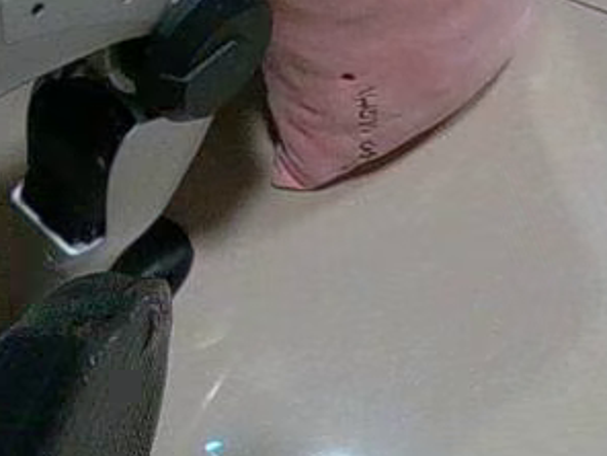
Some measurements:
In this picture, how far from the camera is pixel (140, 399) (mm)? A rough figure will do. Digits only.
91
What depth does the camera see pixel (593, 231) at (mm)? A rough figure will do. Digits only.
665
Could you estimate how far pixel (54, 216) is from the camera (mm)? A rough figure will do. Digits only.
502
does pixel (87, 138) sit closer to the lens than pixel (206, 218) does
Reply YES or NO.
YES
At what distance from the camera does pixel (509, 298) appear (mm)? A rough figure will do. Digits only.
649
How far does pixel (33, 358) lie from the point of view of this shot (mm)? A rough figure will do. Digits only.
73
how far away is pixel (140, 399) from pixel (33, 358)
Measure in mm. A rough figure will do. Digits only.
19
